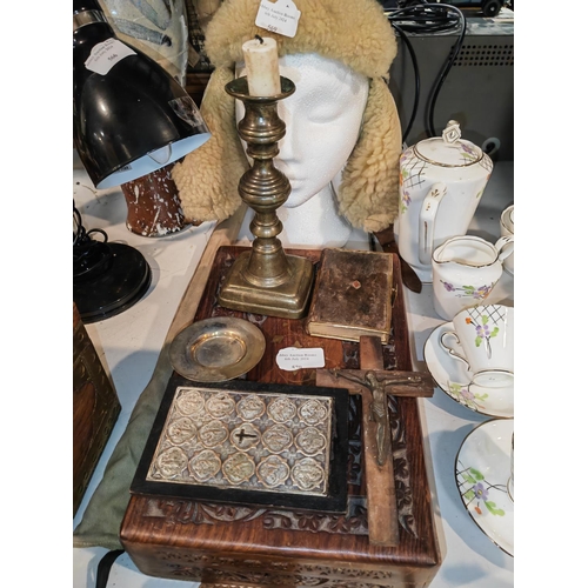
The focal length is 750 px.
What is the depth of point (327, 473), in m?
0.618
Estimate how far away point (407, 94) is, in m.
1.043
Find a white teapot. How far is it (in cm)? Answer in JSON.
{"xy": [438, 194], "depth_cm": 80.1}
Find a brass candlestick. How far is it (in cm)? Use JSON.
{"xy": [266, 195], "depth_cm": 71.3}
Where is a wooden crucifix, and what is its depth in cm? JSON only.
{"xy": [378, 428], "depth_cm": 65.5}
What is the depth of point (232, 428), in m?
0.648
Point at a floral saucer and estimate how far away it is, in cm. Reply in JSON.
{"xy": [488, 480], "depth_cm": 67.7}
